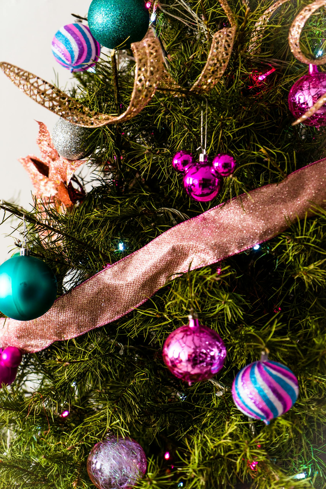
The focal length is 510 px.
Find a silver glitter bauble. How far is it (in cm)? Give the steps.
Position in the image: (71, 140)
Edge pixels: (55, 125), (88, 155)
Apparent size = sqrt((88 - 55)^2 + (155 - 125)^2) = 45 px
Physical size ≈ 5.4 cm
Depth = focal length * physical size / apparent size = 510 * 5.4 / 45 = 61.2 cm
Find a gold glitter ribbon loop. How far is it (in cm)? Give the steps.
Position in the image: (216, 59)
Edge pixels: (202, 90), (231, 27)
Apparent size = sqrt((231 - 202)^2 + (90 - 27)^2) = 69 px
Physical size ≈ 6.6 cm
Depth = focal length * physical size / apparent size = 510 * 6.6 / 69 = 48.8 cm
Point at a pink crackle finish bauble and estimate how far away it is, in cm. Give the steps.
Position in the image: (194, 352)
Edge pixels: (163, 348), (226, 356)
Apparent size = sqrt((226 - 163)^2 + (356 - 348)^2) = 64 px
Physical size ≈ 5.9 cm
Depth = focal length * physical size / apparent size = 510 * 5.9 / 64 = 47.0 cm
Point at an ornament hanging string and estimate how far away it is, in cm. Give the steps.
Position in the image: (201, 130)
Edge pixels: (204, 153), (205, 99)
Apparent size = sqrt((205 - 204)^2 + (153 - 99)^2) = 54 px
Physical size ≈ 5.5 cm
Depth = focal length * physical size / apparent size = 510 * 5.5 / 54 = 51.9 cm
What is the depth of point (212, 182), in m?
0.491
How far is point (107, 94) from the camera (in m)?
0.596
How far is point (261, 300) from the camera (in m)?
0.584
